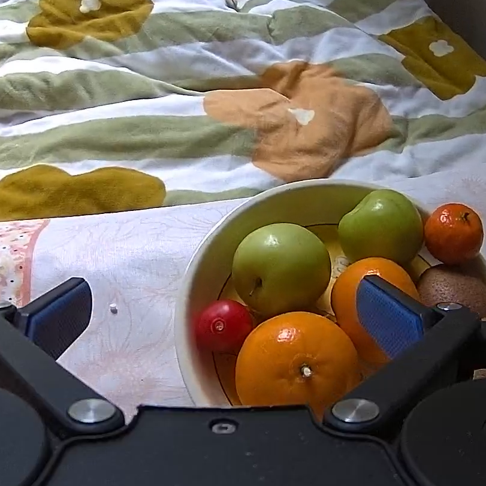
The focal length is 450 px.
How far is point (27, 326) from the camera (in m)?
0.10
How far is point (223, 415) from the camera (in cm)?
6.3
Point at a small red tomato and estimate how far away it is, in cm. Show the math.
Position in the image: (225, 323)
Edge pixels: (207, 350), (239, 303)
Size in the image = sqrt((239 - 207)**2 + (350 - 303)**2) = 57 px
Real size ~ 3.0 cm
Distance = focal length * real size / size in the image = 450 * 3.0 / 57 = 23.7 cm
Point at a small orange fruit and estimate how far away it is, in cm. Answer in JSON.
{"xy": [452, 229], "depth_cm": 23.8}
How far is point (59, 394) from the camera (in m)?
0.07
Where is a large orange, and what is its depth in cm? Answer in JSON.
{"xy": [295, 358], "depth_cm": 18.9}
